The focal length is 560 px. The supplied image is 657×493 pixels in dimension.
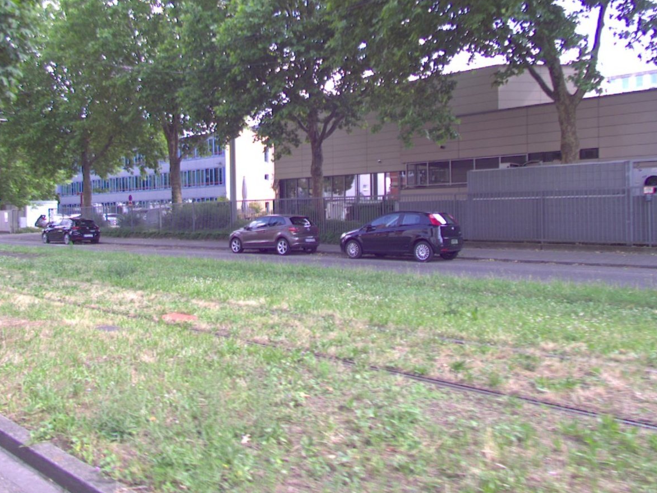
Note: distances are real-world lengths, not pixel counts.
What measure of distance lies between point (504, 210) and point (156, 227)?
21910 mm

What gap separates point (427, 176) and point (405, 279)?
14024 millimetres

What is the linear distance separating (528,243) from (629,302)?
10617 millimetres

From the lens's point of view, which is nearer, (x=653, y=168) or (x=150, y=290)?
(x=150, y=290)

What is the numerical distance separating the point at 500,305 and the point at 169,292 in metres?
5.60

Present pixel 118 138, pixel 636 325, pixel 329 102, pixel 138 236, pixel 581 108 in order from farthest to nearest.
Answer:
pixel 118 138
pixel 138 236
pixel 329 102
pixel 581 108
pixel 636 325

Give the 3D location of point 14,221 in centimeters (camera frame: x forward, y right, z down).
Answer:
(4545, -2649, -203)

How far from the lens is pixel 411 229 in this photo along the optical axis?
1662 cm

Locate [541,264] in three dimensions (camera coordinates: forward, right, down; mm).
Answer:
(16019, 5878, 449)

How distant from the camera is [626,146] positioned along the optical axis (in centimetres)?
1989

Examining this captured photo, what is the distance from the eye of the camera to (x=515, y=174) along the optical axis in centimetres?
1929

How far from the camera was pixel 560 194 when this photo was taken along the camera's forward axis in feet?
60.6

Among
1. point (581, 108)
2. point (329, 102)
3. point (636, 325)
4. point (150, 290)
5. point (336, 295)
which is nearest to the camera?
point (636, 325)

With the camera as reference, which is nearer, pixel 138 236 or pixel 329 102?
pixel 329 102

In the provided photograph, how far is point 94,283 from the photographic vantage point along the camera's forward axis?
38.2 ft

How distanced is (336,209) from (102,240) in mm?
15989

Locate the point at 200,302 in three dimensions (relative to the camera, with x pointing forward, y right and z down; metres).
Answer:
(8.78, -2.03, 0.85)

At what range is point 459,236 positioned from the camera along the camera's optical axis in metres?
16.5

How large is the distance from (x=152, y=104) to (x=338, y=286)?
85.7 feet

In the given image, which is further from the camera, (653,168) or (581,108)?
(581,108)

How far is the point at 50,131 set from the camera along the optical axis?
35.9 meters

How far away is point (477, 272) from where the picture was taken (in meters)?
13.8

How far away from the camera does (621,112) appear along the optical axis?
1988cm
